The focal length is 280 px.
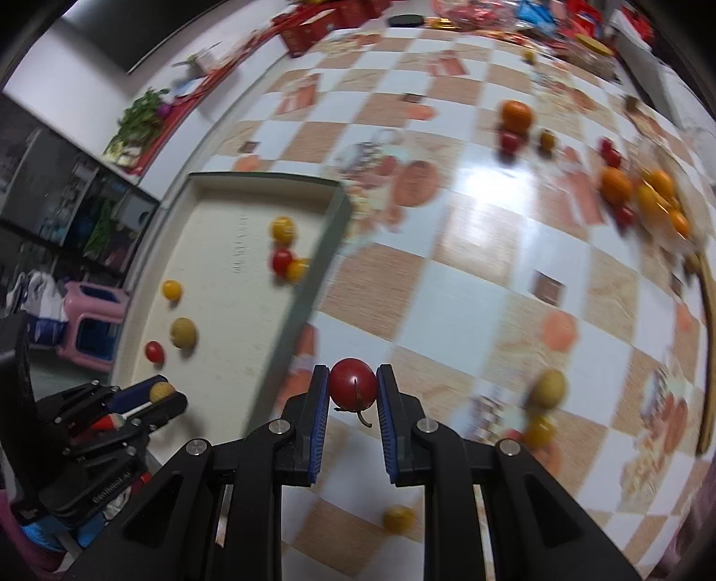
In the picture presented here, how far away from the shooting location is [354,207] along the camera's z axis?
0.709 feet

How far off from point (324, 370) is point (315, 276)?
0.096 meters

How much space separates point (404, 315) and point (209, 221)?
0.228 meters

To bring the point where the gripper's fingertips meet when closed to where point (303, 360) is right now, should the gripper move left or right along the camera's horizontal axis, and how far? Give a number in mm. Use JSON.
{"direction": "left", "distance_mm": 37}

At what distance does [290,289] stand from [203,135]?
159.3 cm

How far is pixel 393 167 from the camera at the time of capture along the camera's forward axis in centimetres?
22.2

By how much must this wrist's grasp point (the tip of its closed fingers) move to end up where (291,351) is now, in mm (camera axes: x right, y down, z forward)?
(-45, -3, 68)

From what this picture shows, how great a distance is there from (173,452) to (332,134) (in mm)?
374

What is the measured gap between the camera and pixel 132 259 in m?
1.140

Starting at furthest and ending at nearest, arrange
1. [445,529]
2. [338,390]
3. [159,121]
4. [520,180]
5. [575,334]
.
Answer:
[159,121] → [520,180] → [575,334] → [338,390] → [445,529]

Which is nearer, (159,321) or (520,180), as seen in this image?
(520,180)

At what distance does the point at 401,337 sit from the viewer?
186 millimetres

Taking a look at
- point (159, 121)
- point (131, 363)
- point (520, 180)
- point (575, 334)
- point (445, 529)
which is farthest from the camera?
point (159, 121)

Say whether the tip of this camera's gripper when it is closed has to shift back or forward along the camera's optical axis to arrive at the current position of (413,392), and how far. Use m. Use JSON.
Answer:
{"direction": "forward", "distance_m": 0.045}

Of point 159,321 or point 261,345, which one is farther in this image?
point 159,321

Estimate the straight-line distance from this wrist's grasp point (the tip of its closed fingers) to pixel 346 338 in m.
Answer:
0.069

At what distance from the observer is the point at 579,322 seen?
149mm

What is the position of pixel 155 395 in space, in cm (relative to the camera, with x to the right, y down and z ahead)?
(-14.9, 6.9, 16.3)

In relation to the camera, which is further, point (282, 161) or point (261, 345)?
point (282, 161)

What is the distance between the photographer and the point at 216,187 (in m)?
0.268

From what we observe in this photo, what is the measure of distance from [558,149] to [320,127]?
0.258 metres

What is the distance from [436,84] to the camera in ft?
0.784

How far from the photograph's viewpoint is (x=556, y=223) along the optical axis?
0.169m

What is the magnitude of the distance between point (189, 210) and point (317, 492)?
32.3cm

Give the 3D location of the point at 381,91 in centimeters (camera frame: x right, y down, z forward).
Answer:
(3.7, -25.6, 25.6)

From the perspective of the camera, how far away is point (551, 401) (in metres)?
0.128

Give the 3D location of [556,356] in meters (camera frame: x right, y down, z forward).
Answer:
(0.143, 0.036, 0.150)
